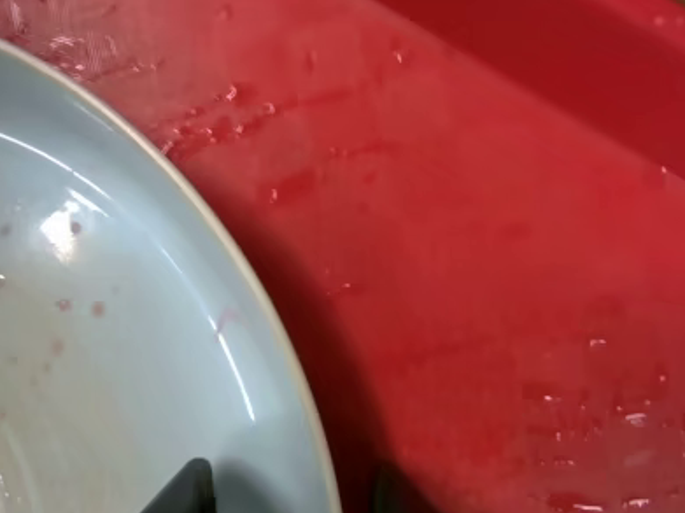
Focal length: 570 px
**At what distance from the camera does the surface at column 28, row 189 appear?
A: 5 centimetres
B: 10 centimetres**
B

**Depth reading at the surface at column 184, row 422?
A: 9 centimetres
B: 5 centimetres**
A

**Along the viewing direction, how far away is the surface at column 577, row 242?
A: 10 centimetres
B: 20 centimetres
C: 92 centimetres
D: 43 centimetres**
A

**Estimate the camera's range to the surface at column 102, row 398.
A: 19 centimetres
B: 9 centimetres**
B

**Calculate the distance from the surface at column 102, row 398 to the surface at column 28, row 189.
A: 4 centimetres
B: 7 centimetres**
A

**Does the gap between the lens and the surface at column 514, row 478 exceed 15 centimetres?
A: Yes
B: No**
B

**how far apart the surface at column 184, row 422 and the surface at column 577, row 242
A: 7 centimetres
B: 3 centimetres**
A

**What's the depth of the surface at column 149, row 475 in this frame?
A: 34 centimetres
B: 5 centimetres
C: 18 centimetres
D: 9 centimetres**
D

